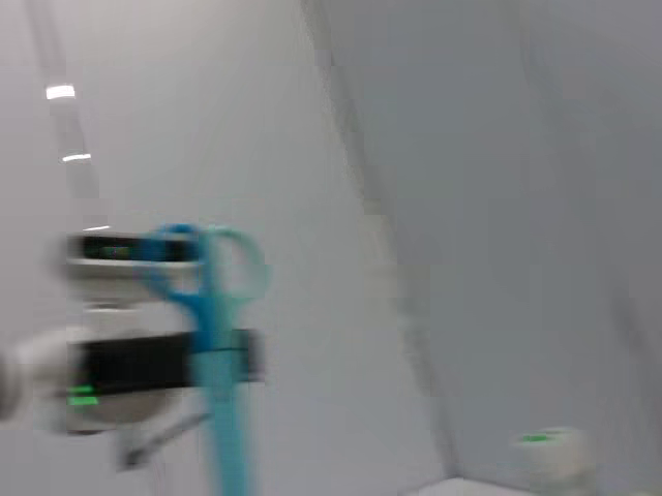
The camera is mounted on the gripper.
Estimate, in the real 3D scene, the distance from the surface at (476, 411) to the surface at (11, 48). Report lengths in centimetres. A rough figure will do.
77
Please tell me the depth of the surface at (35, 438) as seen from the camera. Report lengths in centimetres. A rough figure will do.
75
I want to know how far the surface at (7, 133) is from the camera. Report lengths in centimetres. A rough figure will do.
80
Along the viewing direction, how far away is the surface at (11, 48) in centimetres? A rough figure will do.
83
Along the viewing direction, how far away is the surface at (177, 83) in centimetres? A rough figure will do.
91
